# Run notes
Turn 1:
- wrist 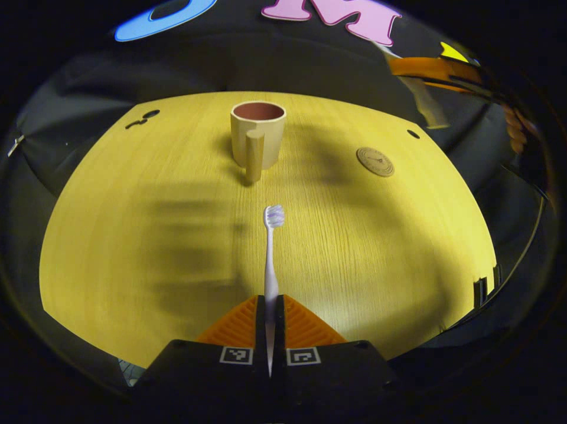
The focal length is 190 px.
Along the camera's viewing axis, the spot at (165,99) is 41.9 cm out.
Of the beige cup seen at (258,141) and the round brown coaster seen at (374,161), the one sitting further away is the round brown coaster.
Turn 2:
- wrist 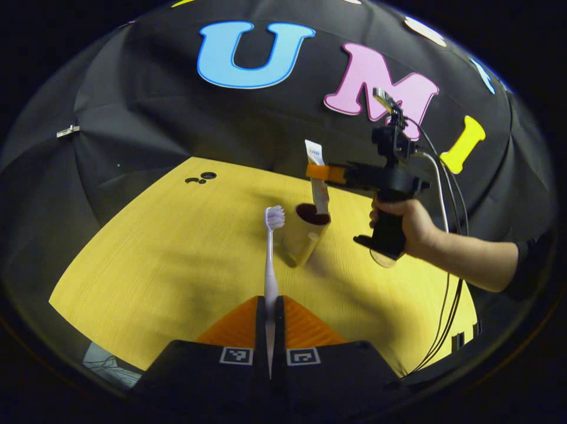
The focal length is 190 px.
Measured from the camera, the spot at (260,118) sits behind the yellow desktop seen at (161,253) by 21.9 cm.
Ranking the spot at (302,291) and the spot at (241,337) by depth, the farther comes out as the spot at (302,291).
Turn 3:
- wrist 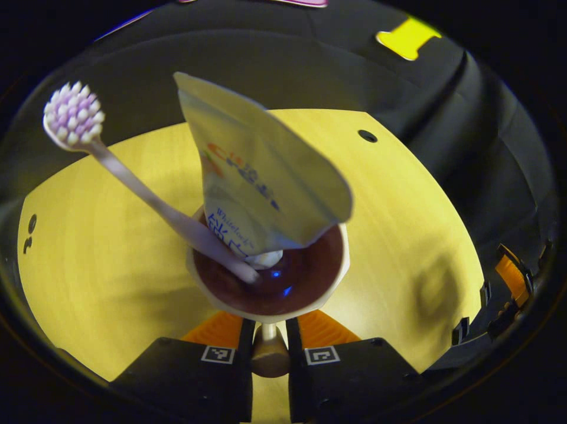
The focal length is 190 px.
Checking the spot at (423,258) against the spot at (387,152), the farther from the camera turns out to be the spot at (387,152).
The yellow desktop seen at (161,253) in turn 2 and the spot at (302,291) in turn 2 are 27.2 cm apart.
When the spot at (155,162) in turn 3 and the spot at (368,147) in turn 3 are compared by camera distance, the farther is the spot at (368,147) in turn 3.
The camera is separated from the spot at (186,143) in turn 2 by 56.9 cm.
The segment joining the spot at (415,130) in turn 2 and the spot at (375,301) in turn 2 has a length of 52.5 cm.
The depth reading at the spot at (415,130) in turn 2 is 40.6 cm.
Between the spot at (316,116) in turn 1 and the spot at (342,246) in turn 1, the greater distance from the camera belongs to the spot at (316,116) in turn 1.
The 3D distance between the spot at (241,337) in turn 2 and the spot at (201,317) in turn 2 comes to 19.8 cm.
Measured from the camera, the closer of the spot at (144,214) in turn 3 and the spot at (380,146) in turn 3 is the spot at (144,214) in turn 3.
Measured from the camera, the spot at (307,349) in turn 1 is 6.4 cm away.
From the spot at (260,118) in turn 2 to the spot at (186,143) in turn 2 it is 28.4 cm.
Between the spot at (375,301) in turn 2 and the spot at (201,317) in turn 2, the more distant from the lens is the spot at (375,301) in turn 2.
